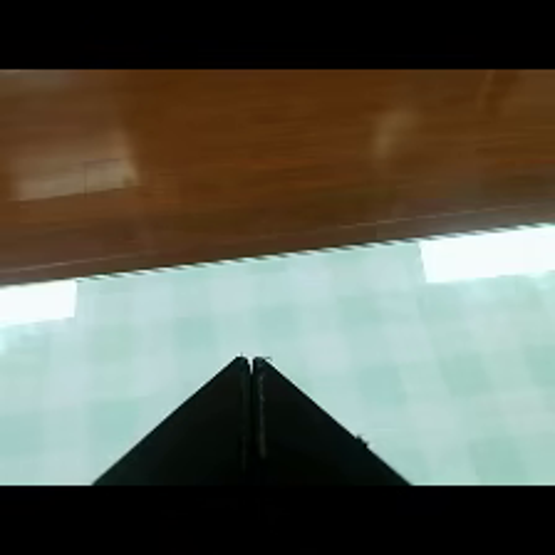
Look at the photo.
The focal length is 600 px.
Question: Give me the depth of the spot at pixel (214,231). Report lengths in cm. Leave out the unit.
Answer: 61.1

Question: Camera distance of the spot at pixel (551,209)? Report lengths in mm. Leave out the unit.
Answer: 619

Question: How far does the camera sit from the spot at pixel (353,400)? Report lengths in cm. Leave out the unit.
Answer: 50.9

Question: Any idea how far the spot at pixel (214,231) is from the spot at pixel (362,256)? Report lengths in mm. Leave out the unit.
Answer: 153

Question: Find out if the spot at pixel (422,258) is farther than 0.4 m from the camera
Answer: Yep.

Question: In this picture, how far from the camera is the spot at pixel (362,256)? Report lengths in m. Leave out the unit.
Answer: 0.596

